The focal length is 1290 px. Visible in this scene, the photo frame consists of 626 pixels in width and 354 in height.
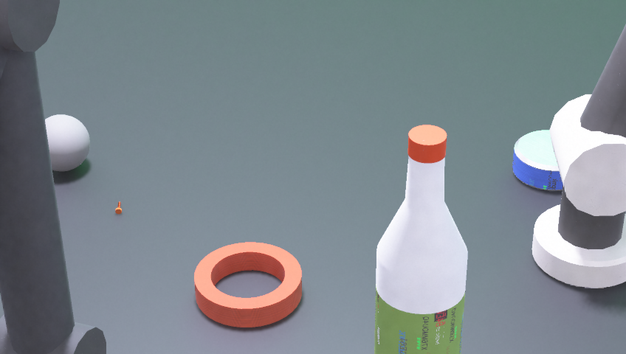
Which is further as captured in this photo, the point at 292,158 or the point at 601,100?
the point at 292,158

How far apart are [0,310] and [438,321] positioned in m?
0.485

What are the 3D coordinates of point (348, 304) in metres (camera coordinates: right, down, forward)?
(0.036, 0.130, 1.309)

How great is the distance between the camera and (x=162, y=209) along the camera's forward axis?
1453 mm

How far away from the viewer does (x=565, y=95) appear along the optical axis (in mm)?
1655

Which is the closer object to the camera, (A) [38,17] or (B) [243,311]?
(A) [38,17]

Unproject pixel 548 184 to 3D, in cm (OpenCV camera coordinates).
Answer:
(26.8, 0.8, 146.5)

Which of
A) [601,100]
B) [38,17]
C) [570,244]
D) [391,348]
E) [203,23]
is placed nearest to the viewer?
[38,17]

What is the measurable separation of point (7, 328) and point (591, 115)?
0.595 m

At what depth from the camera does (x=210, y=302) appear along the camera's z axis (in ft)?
4.206

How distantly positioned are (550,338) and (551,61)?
570mm

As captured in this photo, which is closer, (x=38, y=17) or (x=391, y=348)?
(x=38, y=17)

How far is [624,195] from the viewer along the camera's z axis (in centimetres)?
127.0

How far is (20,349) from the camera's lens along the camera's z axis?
1026 millimetres

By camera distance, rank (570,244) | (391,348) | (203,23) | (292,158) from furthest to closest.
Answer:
(203,23) → (292,158) → (570,244) → (391,348)

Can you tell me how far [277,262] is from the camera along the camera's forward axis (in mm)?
1336

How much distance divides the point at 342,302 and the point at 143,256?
22.6cm

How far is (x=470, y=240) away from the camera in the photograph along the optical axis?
139.8 cm

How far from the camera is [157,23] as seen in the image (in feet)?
6.016

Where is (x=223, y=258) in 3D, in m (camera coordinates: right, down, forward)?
(-0.093, 0.085, 1.337)

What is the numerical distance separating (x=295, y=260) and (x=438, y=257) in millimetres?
314

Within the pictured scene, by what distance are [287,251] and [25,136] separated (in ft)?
1.558

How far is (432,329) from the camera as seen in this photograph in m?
1.075
